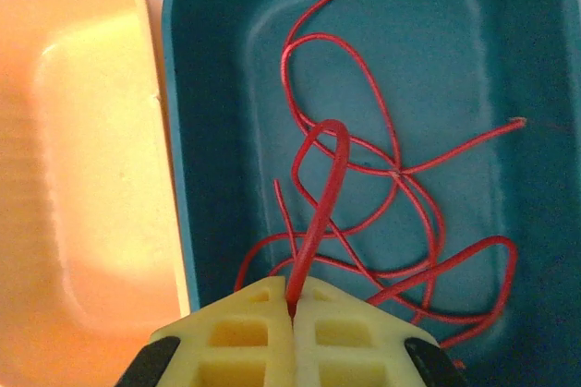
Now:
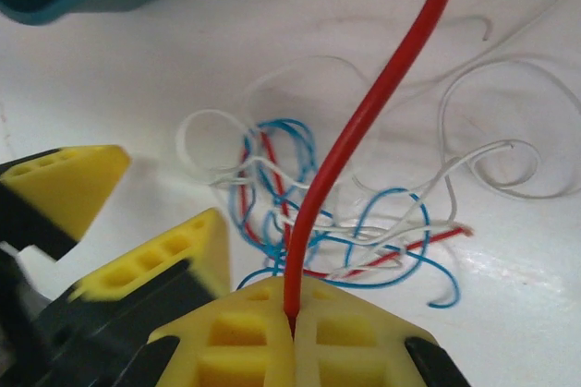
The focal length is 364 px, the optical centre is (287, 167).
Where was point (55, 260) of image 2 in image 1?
out of view
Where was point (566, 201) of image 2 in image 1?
out of view
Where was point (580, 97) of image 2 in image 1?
out of view
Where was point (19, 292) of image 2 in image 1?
out of view
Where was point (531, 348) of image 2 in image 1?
out of view
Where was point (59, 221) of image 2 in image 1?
out of view
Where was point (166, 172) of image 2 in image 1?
out of view
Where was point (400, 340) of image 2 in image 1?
on the gripper
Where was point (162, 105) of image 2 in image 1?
out of view
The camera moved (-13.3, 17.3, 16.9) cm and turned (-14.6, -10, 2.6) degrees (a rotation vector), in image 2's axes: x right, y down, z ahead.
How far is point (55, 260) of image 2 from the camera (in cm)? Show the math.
Match in image 1: out of view, so can't triangulate
Estimated depth ≈ 21.6 cm
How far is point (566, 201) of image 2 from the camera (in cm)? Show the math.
Match in image 1: out of view, so can't triangulate
Estimated depth ≈ 15.2 cm
